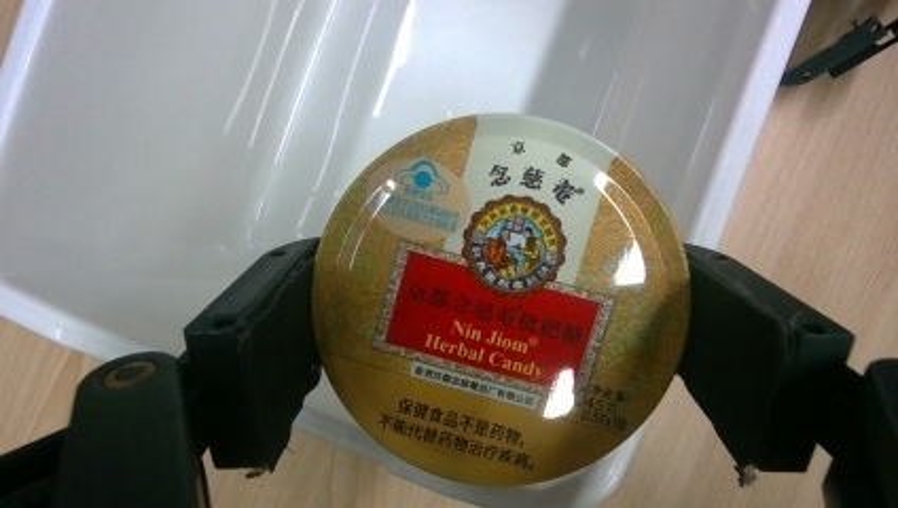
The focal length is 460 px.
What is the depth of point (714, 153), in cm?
10.6
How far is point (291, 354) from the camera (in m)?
0.079
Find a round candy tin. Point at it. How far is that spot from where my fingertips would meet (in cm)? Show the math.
Where the fingertips would meet: pixel (488, 284), depth ≈ 11.4 cm
Round candy tin: pixel (503, 271), depth ≈ 8.2 cm
Forward = object depth - fingertip depth = 8.2 - 11.4 = -3.2 cm
Right of the fingertips ≈ 0.0 cm
Down from the fingertips ≈ -0.4 cm
Distance = √(forward² + right² + down²) = √((-3.2)² + 0.0² + (-0.4)²) = 3.2 cm
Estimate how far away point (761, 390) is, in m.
0.069
